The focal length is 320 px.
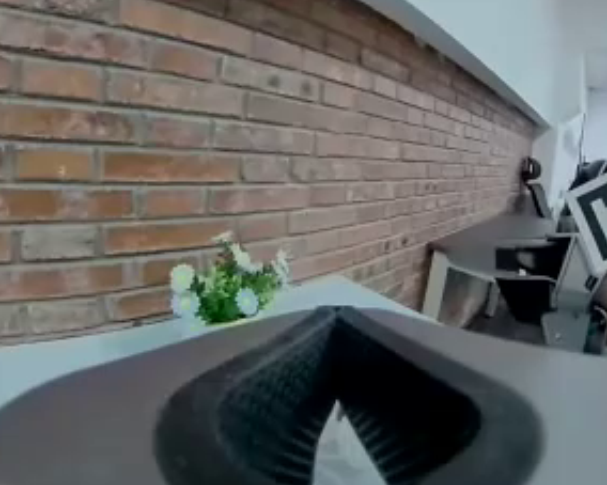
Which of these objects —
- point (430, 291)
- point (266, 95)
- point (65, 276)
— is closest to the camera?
point (65, 276)

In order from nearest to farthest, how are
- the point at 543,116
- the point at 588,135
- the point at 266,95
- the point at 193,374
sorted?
the point at 193,374 < the point at 266,95 < the point at 543,116 < the point at 588,135

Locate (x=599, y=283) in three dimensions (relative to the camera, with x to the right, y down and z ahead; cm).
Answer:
(20.9, 4.2, 18.6)

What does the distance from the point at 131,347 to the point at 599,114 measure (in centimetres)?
726.9

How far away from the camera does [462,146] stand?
3.944ft

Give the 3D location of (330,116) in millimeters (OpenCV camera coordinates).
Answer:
(59, -281, 682)

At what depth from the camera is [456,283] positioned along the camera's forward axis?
1.52 metres

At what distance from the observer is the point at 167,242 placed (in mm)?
539

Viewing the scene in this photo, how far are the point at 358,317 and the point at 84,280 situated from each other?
50.8cm

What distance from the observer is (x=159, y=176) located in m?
0.49

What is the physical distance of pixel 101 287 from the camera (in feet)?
1.60

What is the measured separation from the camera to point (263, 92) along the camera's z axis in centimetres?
55.7

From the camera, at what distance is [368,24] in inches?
26.13

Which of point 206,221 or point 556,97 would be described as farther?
point 556,97

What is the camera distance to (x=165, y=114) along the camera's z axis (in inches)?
18.13

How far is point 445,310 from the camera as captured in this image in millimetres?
1508

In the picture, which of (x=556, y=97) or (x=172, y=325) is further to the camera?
(x=556, y=97)

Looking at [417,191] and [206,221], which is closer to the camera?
[206,221]

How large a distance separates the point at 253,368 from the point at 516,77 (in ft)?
5.25

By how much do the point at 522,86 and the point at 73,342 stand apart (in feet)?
5.96

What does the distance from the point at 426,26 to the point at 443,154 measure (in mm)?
538

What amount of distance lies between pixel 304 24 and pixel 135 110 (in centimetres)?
37.8

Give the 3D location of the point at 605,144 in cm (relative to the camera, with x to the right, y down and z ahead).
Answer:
(558.2, -146.0, 435.3)
